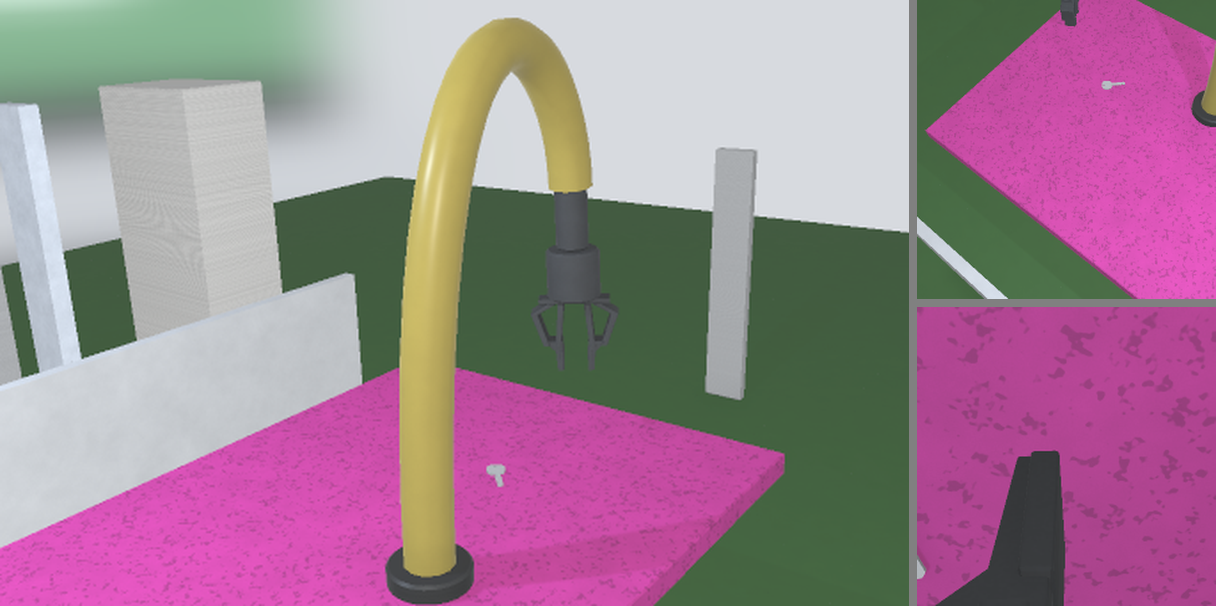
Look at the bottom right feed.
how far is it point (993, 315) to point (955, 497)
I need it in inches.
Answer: 3.4 inches.
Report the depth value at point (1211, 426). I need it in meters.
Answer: 0.228 meters.
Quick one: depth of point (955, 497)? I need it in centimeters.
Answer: 24.9 centimeters.
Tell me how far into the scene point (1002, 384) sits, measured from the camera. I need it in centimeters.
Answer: 21.5 centimeters.
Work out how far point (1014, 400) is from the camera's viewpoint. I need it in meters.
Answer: 0.220 meters.
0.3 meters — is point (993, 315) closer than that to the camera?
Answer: Yes.
